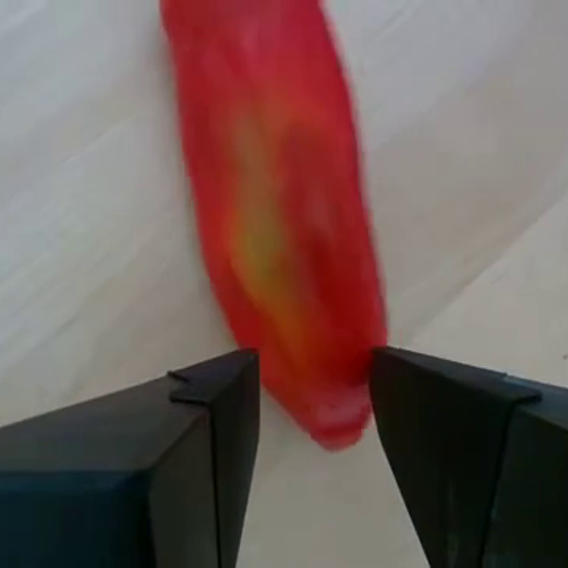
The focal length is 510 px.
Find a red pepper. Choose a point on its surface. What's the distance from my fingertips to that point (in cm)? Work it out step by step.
Where the fingertips would meet: at (312, 378), depth: about 11.0 cm
Red pepper: at (276, 205), depth: about 11.7 cm
Forward = object depth - fingertip depth = 11.7 - 11.0 = 0.7 cm
Right of the fingertips: about -0.7 cm
Down from the fingertips: about -3.8 cm
Distance = sqrt(forward^2 + right^2 + down^2) = sqrt(0.7^2 + (-0.7)^2 + (-3.8)^2) = 3.9 cm
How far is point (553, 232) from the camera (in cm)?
15.3
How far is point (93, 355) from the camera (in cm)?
11.9
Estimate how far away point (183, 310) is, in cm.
12.5
